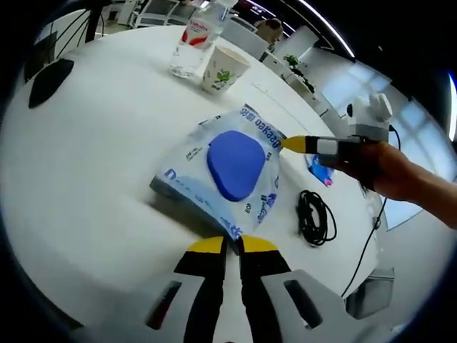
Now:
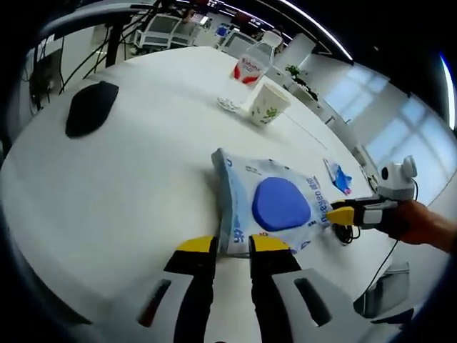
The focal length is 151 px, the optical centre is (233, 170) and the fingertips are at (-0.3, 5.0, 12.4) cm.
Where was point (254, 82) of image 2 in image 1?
[203, 43]
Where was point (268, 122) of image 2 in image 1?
[222, 88]
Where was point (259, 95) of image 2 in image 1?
[211, 58]
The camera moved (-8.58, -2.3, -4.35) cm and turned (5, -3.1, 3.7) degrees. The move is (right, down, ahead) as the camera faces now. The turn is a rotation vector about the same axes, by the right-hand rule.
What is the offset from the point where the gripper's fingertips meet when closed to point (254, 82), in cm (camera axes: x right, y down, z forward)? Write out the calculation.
Match in image 1: (203, 43)
Lens distortion: too large to triangulate
Depth ≈ 23.2 cm
Right of the camera ≈ 3.7 cm
Down from the camera ≈ -15.4 cm
Offset = (right, down, depth) − fingertips = (3.7, -15.4, 23.2) − (-0.3, 5.0, 12.4) = (4.0, -20.4, 10.8) cm
Between the fingers? no
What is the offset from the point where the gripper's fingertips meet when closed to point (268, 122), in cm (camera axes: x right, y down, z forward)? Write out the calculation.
Match in image 1: (222, 88)
Lens distortion: too large to triangulate
Depth ≈ 29.2 cm
Right of the camera ≈ 7.2 cm
Down from the camera ≈ -9.7 cm
Offset = (right, down, depth) − fingertips = (7.2, -9.7, 29.2) − (-0.3, 5.0, 12.4) = (7.5, -14.7, 16.8) cm
Between the fingers? no
